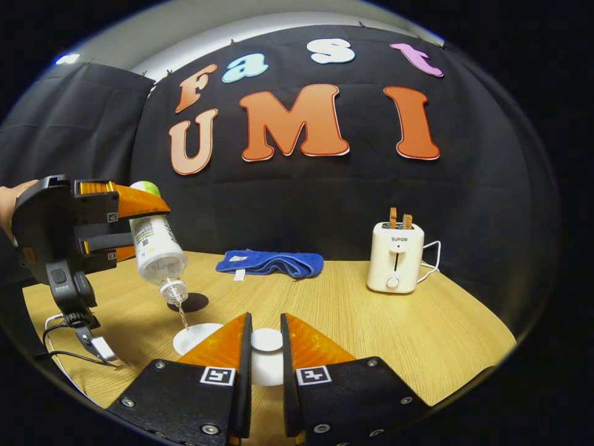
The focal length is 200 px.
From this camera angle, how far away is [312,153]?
534 millimetres

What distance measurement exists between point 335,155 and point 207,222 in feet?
1.670

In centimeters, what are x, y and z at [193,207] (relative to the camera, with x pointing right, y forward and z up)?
(-38.8, 67.3, 6.9)

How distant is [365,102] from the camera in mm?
462

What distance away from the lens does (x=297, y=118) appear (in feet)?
1.717

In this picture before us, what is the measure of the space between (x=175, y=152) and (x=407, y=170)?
0.854 meters

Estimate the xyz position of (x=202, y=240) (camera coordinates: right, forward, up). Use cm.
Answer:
(-36.2, 69.5, -7.7)

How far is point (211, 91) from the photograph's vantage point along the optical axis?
1.958 feet

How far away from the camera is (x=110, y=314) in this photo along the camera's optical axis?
211 millimetres

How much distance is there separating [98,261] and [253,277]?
0.397 m

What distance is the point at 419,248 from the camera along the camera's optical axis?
1.073 ft

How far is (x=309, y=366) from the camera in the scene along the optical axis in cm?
7.4

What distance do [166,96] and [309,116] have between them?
842 millimetres

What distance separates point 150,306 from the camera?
0.285 m

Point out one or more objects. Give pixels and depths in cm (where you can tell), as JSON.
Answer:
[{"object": "blue cloth", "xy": [268, 263], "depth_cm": 52.4}, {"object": "coaster", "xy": [187, 302]}, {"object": "white toaster", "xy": [395, 257], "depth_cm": 34.3}, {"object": "table", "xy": [422, 334]}, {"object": "white teacup lid", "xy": [266, 339], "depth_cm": 10.6}]

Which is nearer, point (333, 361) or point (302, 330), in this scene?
point (333, 361)

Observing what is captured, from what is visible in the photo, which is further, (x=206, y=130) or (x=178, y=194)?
(x=178, y=194)
